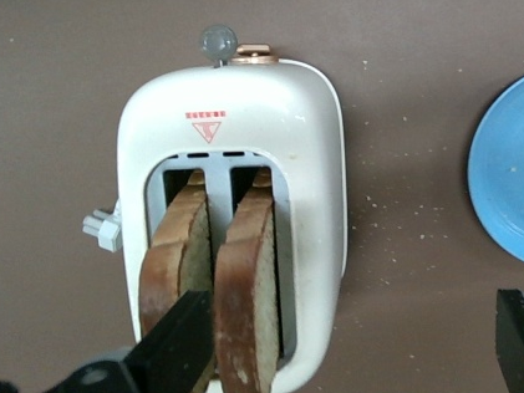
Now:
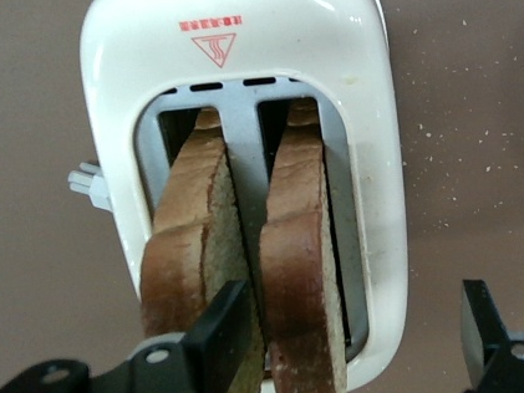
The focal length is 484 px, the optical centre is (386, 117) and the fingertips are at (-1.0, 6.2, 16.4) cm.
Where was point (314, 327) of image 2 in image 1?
[245, 310]
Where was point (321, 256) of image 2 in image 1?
[256, 267]
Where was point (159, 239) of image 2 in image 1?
[155, 249]
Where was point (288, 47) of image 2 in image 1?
[253, 133]
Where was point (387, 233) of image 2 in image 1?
[314, 267]
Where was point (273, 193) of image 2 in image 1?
[232, 226]
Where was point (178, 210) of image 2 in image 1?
[169, 233]
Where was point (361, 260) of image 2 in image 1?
[293, 285]
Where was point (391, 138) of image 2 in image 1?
[322, 198]
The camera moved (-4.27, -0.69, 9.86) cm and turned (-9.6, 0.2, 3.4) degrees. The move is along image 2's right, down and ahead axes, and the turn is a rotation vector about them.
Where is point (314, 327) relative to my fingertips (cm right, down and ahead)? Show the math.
In image 1: (245, 310)
Lens distortion: small
With the camera's turn undone = (245, 310) rotated by (9.6, -0.2, -3.4) degrees = (259, 229)
Parallax in y = 229 − 327 = -98 px
Pixels from centre = 229 − 117 = 112 px
Depth = (focal length × move down − pixels from centre × move ahead) ÷ parallax = (484 × (-0.69) − 112 × 9.86) ÷ (-98) = (-333.96 − 1104.32) ÷ (-98) = -1438.28 ÷ (-98) = 14.7 cm
Right of the camera = (x − centre x) × depth ÷ focal length = (314 − 386) × 14.7 ÷ 484 = -2.2 cm
Down from the camera = (y − centre y) × depth ÷ focal length = (327 − 117) × 14.7 ÷ 484 = 6.4 cm
Offset = (right, down, depth) − fingertips = (-2.2, 6.4, 14.7) − (-1.0, 6.2, 16.4) = (-1.2, 0.2, -1.7) cm
Would the fingertips close on that exact spot? yes
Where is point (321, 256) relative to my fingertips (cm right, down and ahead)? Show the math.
In image 1: (256, 267)
Lens distortion: small
With the camera's turn undone = (256, 267) rotated by (9.6, -0.2, -3.4) degrees = (266, 189)
Parallax in y = 189 − 256 = -67 px
Pixels from centre = 189 − 117 = 72 px
Depth = (focal length × move down − pixels from centre × move ahead) ÷ parallax = (484 × (-0.69) − 72 × 9.86) ÷ (-67) = (-333.96 − 709.92) ÷ (-67) = -1043.88 ÷ (-67) = 15.6 cm
Right of the camera = (x − centre x) × depth ÷ focal length = (321 − 386) × 15.6 ÷ 484 = -2.1 cm
Down from the camera = (y − centre y) × depth ÷ focal length = (256 − 117) × 15.6 ÷ 484 = 4.5 cm
Offset = (right, down, depth) − fingertips = (-2.1, 4.5, 15.6) − (-1.0, 6.2, 16.4) = (-1.1, -1.7, -0.8) cm
Would the fingertips close on that exact spot? no
